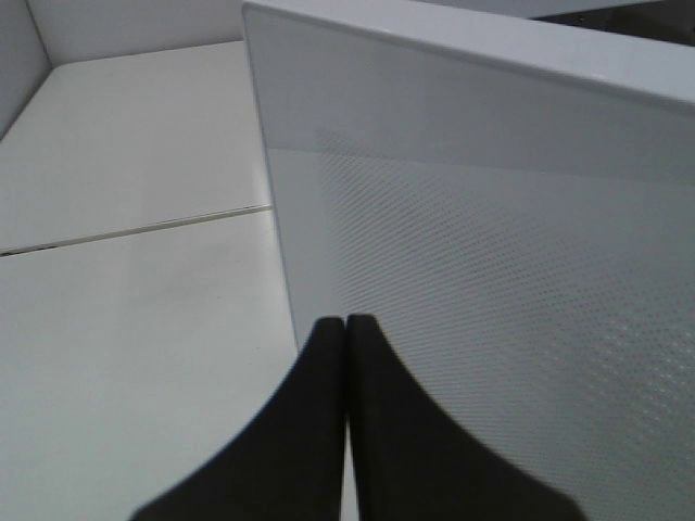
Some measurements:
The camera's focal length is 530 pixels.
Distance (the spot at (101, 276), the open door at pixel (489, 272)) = 42.8 cm
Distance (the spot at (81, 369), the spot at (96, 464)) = 9.2 cm
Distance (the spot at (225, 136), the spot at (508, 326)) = 62.0 cm
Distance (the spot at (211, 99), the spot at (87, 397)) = 58.2 cm
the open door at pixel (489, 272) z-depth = 18.9 cm
